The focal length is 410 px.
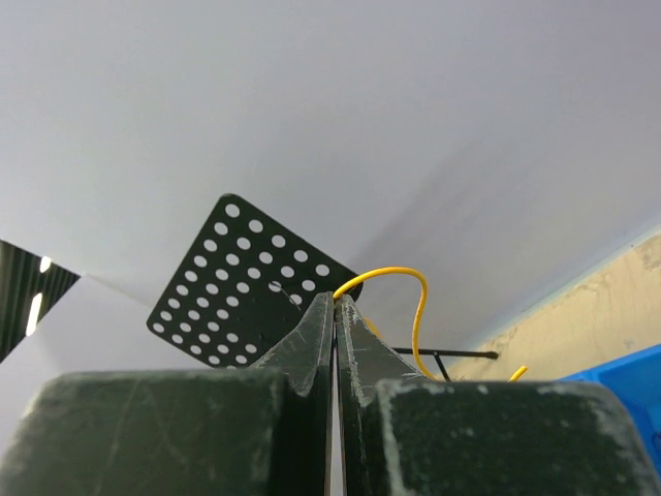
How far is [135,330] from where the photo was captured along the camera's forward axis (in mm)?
1072

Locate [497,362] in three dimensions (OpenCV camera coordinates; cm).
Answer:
(35.9, 24.4, 91.4)

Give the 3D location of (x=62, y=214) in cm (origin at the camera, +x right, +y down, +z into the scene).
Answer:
(-69.0, -10.0, 100.5)

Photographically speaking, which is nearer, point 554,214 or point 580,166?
point 580,166

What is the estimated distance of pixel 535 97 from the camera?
0.67m

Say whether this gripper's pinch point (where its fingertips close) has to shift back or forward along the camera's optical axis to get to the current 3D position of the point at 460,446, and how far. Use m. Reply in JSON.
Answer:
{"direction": "back", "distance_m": 0.119}

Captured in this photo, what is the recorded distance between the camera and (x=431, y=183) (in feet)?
2.62

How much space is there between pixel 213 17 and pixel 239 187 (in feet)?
1.06

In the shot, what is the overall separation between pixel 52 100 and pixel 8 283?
12.063 ft

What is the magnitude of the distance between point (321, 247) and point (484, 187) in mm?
373

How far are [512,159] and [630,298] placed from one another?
0.32 metres

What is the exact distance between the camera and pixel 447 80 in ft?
2.23

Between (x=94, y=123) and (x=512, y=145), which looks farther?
(x=94, y=123)

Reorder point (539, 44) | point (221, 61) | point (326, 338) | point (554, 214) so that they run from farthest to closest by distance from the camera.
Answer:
point (554, 214) → point (221, 61) → point (539, 44) → point (326, 338)

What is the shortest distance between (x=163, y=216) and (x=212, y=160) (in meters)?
0.21

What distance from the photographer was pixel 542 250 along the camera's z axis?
2.768 ft

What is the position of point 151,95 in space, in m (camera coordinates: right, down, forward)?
(-0.362, -0.307, 0.778)

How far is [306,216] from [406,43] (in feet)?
1.29

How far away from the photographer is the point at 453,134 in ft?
2.40

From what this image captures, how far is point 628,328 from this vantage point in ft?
2.28

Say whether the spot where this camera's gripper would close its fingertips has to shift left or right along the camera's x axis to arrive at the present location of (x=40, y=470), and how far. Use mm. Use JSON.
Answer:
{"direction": "left", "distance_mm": 20}

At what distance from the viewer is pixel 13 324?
3.65 m

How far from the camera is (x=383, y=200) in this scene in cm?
83.7

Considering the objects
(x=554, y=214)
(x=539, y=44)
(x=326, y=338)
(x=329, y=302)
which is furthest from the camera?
(x=554, y=214)

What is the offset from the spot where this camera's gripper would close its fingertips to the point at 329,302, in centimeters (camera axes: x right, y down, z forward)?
(-0.1, -0.2, -1.8)

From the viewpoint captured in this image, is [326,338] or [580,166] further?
[580,166]

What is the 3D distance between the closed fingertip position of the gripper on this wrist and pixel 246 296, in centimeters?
60.3
